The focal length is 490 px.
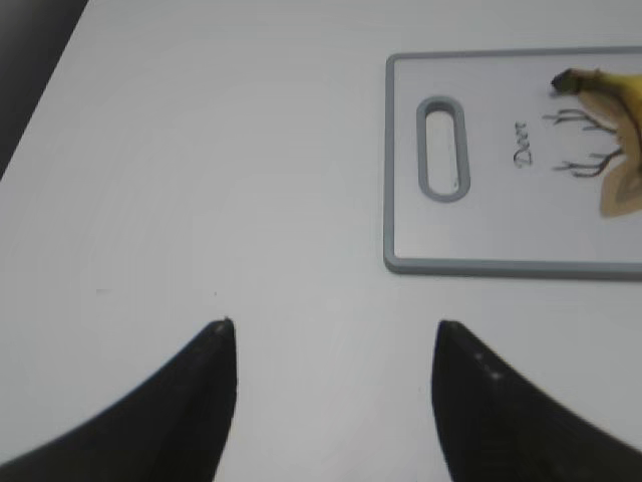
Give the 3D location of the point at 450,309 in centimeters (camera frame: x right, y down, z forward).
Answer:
(8.9, 5.8, 34.4)

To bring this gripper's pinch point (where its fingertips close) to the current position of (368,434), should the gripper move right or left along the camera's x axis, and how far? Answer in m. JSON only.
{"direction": "right", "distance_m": 0.025}

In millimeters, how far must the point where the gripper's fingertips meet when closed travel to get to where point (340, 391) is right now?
215

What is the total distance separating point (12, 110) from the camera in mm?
538

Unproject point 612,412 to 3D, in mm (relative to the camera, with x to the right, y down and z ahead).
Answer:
(174, 113, 300)

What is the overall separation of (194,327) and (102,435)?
294mm

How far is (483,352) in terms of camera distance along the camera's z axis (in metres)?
0.10

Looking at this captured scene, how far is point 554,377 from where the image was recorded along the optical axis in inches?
12.38

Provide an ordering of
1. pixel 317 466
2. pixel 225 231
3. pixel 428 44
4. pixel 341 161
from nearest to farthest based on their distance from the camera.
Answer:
pixel 317 466
pixel 225 231
pixel 341 161
pixel 428 44

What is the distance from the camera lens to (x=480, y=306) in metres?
0.34

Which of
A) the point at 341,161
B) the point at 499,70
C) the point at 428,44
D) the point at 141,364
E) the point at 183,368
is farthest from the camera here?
the point at 428,44

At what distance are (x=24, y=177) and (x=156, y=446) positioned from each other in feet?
1.51

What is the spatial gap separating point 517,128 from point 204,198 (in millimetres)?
270

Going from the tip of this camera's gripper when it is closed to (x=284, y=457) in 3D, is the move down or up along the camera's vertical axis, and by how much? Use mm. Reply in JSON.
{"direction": "down", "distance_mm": 109}

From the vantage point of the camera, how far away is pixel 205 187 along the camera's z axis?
42.2cm

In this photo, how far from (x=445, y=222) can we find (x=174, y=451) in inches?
12.67

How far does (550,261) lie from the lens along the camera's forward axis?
0.35 meters

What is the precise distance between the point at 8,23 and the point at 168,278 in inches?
14.39

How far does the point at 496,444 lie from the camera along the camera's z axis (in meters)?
0.08

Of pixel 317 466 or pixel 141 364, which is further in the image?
pixel 141 364

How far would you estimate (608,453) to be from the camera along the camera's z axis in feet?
0.22

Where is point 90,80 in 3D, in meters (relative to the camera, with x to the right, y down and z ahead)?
(-0.239, -0.149, 0.510)

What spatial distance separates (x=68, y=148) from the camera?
462 millimetres

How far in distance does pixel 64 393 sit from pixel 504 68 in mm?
443

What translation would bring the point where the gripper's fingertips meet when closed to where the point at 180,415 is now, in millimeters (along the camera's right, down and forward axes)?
(-25, -2, -41)

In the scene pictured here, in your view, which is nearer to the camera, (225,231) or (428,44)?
(225,231)

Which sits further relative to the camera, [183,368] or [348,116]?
[348,116]
